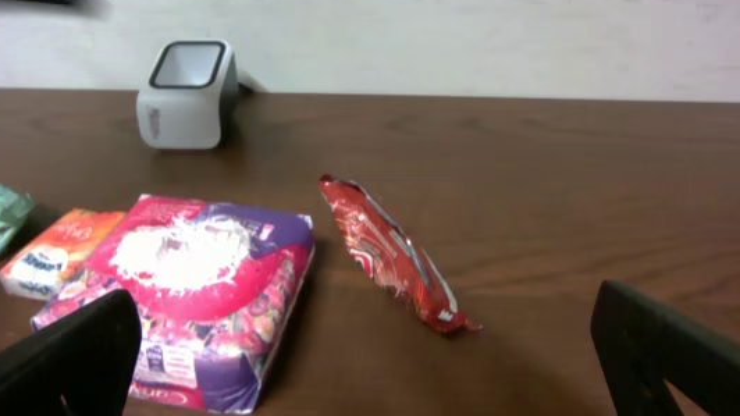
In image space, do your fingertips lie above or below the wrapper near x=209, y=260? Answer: In the 2D image, the fingertips are below the wrapper near x=209, y=260.
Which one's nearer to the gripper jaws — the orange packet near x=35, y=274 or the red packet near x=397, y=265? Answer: the red packet
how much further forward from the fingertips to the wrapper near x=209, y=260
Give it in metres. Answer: That'd be 0.137 m.
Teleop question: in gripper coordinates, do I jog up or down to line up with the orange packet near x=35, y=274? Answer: It's down.
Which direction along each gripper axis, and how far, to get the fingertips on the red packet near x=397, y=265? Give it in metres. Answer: You'd move 0.025 m to the right, 0.114 m down and 0.173 m forward.
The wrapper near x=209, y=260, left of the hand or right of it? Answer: That's left.
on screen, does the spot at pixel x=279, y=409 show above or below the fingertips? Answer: The spot at pixel x=279, y=409 appears below the fingertips in the picture.
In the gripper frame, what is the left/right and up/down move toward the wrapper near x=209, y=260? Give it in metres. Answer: The sideways and vertical offset from the gripper's axis to the wrapper near x=209, y=260 is 0.085 m to the left and 0.085 m down.
